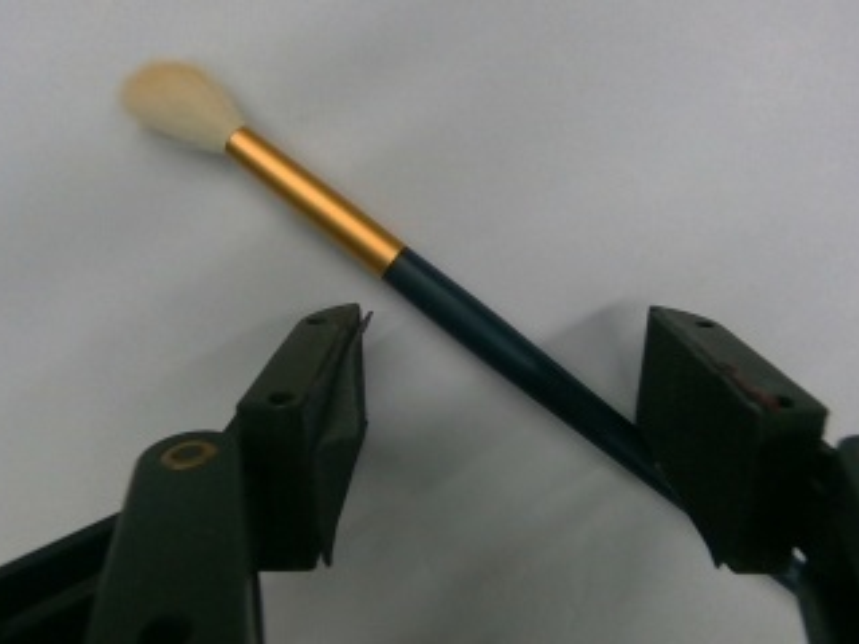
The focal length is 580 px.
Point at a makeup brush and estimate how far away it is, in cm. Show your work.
Position in the image: (178, 100)
Opposite edges: (138, 73), (635, 427)
Size in the image = √((635 - 138)² + (427 - 73)²) = 610 px
True size ≈ 11.1 cm
Depth = focal length × true size / size in the image = 580 × 11.1 / 610 = 10.6 cm
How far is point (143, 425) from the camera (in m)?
0.105
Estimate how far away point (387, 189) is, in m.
0.107
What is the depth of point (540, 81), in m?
0.108
